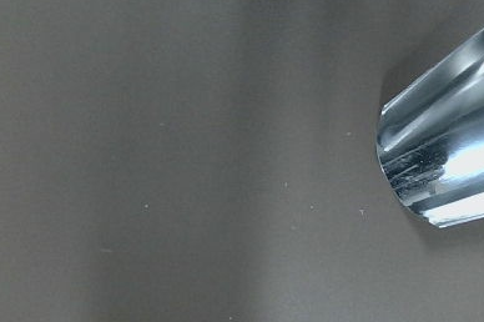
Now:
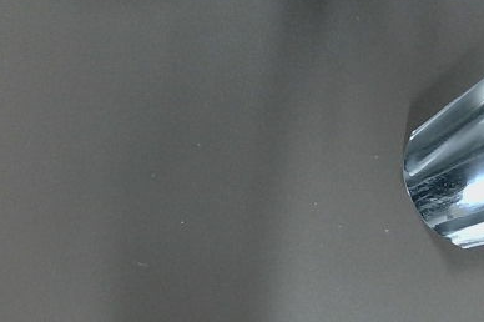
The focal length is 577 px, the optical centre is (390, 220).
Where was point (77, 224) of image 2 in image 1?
[36, 209]
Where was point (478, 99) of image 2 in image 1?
[454, 68]
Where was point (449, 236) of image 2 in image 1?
[426, 215]
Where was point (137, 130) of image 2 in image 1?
[96, 109]
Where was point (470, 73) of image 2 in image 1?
[446, 41]
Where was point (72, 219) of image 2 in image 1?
[30, 204]
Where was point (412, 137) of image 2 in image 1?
[384, 111]
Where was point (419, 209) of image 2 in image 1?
[394, 187]
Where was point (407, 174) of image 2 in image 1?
[381, 149]
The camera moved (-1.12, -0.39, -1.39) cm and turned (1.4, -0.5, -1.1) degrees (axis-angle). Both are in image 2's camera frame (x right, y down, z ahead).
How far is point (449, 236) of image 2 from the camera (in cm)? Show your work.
In image 1: (426, 215)
Lens distortion: small
With the camera's turn undone = (426, 215) rotated by (-1.4, 0.5, 1.1) degrees = (431, 230)
Disparity in x = 431 − 449 = -18 px
Pixels from centre = 431 − 390 = 41 px
Depth = (focal length × move right − pixels from centre × move ahead) ÷ disparity = (577 × (-1.12) − 41 × (-1.39)) ÷ (-18) = (-646.24 − (-56.99)) ÷ (-18) = -589.25 ÷ (-18) = 32.7 cm
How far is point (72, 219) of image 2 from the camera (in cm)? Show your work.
In image 1: (30, 204)
Lens distortion: small
With the camera's turn undone = (30, 204) rotated by (-1.4, 0.5, 1.1) degrees = (37, 211)
Disparity in x = 37 − 72 = -35 px
Pixels from centre = 37 − 390 = -353 px
Depth = (focal length × move right − pixels from centre × move ahead) ÷ disparity = (577 × (-1.12) − (-353) × (-1.39)) ÷ (-35) = (-646.24 − 490.67) ÷ (-35) = -1136.91 ÷ (-35) = 32.5 cm
